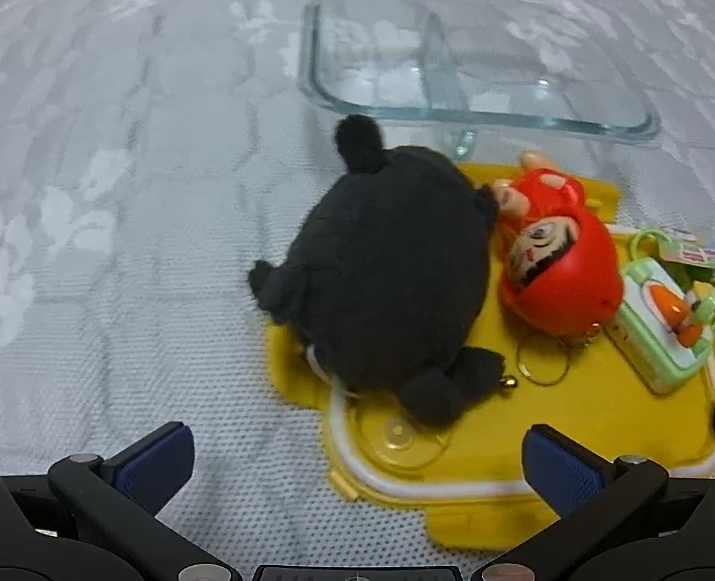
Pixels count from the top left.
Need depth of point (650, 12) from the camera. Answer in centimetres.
45.2 cm.
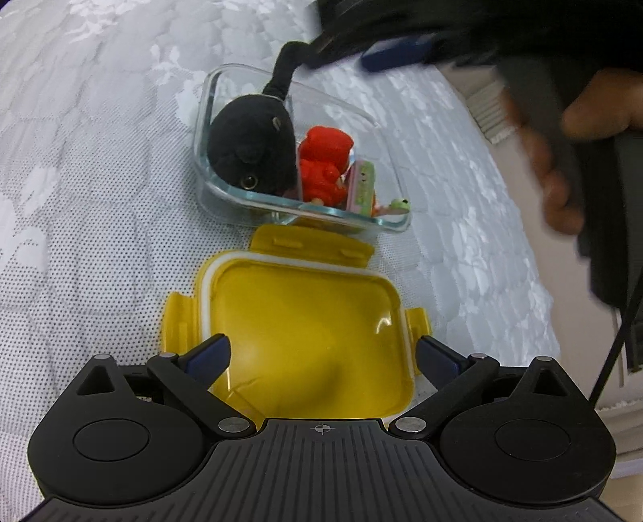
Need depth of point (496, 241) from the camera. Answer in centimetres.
53.2 cm.
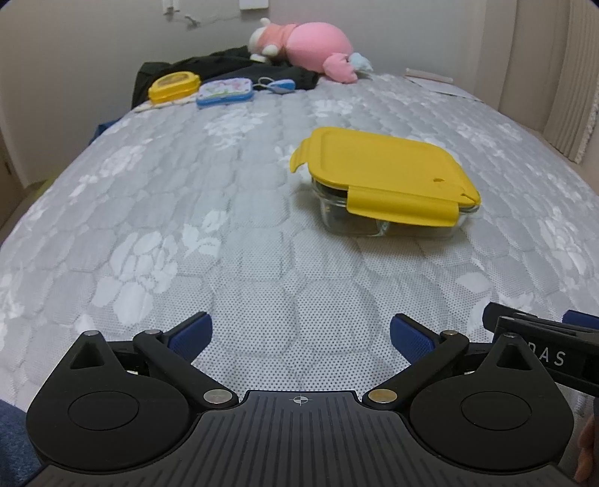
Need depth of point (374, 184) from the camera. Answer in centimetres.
25.5 cm.
